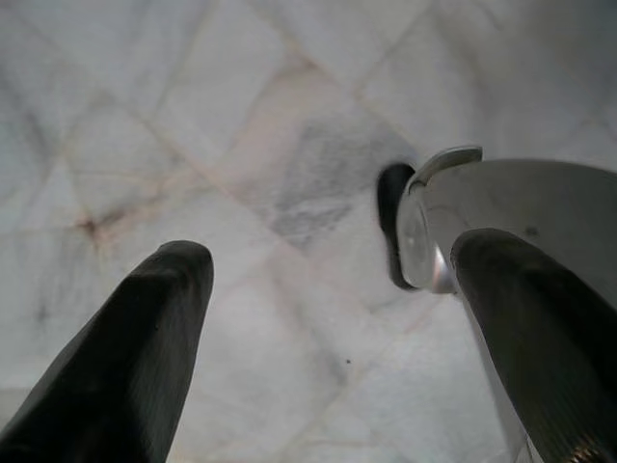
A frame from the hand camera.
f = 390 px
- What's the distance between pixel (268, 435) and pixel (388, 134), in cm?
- It comes to 56.1 centimetres.
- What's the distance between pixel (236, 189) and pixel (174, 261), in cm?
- It comes to 57.8 centimetres.
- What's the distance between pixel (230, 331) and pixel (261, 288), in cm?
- It comes to 9.5 centimetres.
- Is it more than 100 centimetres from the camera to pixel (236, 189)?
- No.
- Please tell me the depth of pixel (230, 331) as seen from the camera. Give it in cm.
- 68.5 centimetres from the camera.
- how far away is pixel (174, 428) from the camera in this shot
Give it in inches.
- Approximately 3.1 inches.
